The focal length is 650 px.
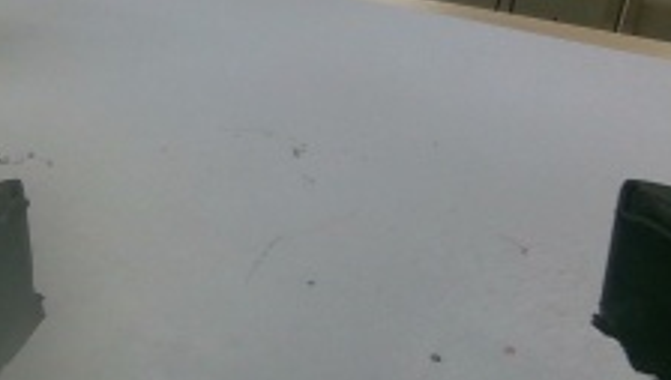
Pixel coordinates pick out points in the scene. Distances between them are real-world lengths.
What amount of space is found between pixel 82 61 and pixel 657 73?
0.329 metres

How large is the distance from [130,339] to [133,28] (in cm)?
28.5

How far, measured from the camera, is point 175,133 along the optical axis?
29.6 centimetres

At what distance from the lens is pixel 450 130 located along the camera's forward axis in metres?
0.313

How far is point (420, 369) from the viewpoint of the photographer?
0.187 meters

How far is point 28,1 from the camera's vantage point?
0.457m

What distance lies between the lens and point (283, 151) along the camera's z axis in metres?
0.287

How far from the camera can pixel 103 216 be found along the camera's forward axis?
23.6 centimetres

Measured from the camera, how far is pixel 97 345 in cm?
18.4

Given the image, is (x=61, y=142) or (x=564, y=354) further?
(x=61, y=142)

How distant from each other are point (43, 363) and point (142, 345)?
28 millimetres

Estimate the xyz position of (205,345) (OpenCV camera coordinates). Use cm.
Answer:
(-3.8, 4.5, 18.8)

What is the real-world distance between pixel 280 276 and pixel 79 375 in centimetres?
7.0

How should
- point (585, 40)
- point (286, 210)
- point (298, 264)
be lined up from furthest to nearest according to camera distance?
point (585, 40), point (286, 210), point (298, 264)

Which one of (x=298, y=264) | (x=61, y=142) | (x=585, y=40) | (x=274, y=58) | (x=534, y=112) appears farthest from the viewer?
(x=585, y=40)

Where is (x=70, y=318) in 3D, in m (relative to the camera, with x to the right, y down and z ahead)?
(-0.081, 0.039, 0.192)

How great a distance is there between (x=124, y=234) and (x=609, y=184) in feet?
0.642

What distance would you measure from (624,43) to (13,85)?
41.7cm

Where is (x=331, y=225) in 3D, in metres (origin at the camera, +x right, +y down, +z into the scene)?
(-0.002, 0.013, 0.241)

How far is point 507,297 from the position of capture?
0.216 metres

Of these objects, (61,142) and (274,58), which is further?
(274,58)

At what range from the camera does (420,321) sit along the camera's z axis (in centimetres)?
20.3

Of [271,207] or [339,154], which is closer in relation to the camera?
[271,207]
